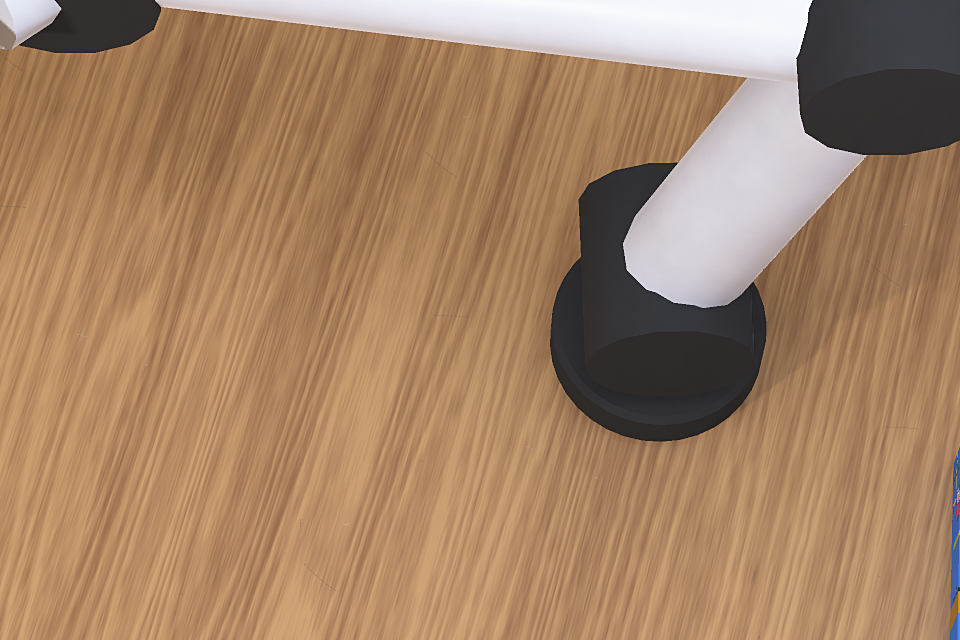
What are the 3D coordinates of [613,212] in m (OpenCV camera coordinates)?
(0.078, -0.063, 2.286)

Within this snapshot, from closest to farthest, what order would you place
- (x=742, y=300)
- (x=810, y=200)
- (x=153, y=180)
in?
1. (x=810, y=200)
2. (x=742, y=300)
3. (x=153, y=180)

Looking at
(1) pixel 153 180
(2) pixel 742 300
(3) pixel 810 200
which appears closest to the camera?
(3) pixel 810 200

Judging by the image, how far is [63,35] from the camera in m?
2.18

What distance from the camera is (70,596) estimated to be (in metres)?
2.33

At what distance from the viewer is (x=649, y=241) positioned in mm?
2233

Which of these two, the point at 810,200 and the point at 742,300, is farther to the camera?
the point at 742,300

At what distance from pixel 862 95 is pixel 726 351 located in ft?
1.08

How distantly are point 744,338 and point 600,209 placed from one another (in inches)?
4.56

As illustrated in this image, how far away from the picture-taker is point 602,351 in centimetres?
226.8

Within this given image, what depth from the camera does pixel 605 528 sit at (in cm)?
235.0

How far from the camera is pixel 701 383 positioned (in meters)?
2.32

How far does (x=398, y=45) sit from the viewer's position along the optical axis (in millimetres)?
2478

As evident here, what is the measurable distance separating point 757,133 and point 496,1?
160mm

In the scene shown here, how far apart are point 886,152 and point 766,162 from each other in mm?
87

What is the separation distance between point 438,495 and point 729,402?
18.4 centimetres

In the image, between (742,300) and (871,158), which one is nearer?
(742,300)

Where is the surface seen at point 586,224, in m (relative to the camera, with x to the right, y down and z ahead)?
(0.063, -0.057, 2.308)

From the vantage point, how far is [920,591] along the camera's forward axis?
2338 mm

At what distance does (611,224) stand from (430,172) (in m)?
0.20

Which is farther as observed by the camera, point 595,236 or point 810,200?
point 595,236

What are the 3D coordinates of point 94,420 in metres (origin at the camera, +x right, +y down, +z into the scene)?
(-0.235, 0.061, 2.371)

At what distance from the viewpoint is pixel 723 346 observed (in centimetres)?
226.6
